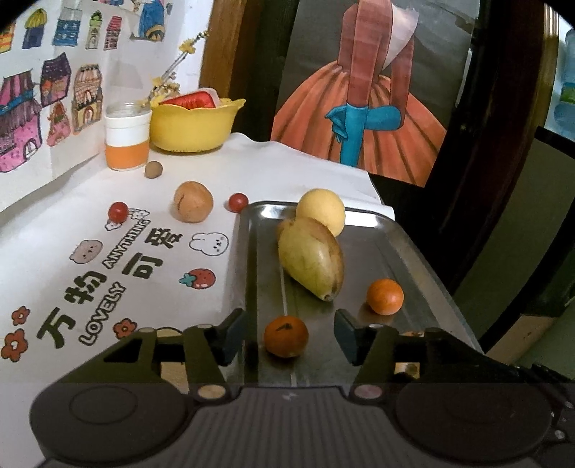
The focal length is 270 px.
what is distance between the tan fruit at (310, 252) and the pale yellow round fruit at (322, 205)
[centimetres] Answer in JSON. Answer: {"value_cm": 7.5}
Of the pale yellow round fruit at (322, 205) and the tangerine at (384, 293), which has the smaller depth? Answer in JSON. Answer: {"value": "tangerine"}
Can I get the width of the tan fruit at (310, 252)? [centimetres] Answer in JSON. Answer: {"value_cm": 6.5}
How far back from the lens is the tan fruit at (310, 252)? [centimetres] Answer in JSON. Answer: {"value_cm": 21.2}
